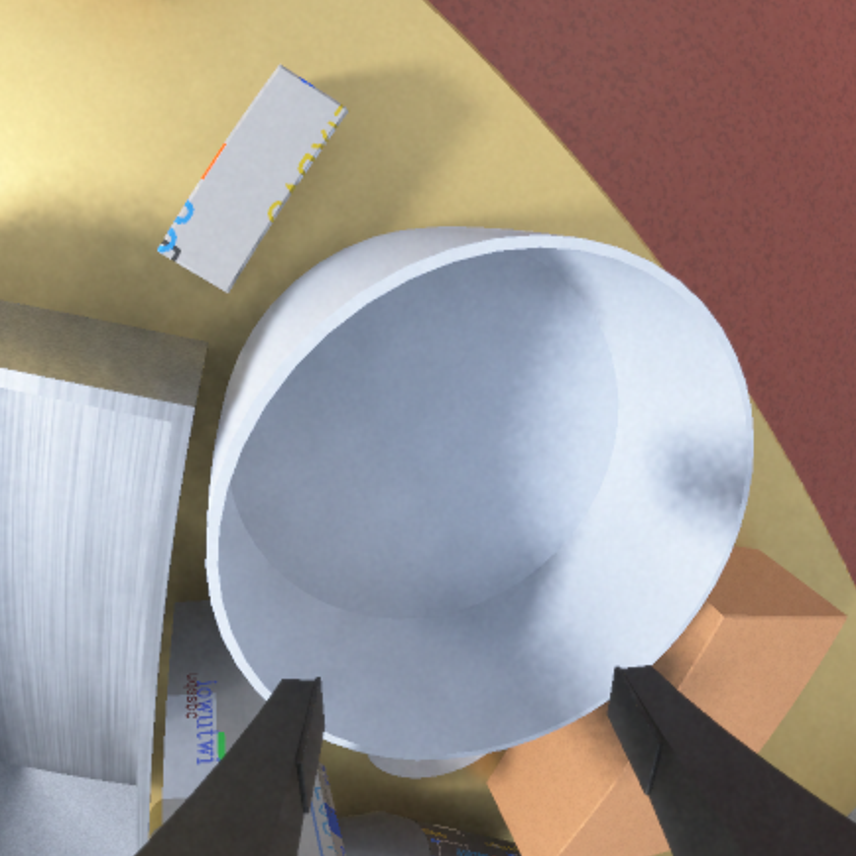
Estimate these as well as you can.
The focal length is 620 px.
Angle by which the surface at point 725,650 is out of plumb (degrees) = 90
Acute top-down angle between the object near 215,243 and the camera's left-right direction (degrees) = 55
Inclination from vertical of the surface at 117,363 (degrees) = 0
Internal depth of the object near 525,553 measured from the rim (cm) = 6
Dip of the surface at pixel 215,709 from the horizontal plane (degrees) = 90
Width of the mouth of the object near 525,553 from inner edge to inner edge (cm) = 13
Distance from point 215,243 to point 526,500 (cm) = 13
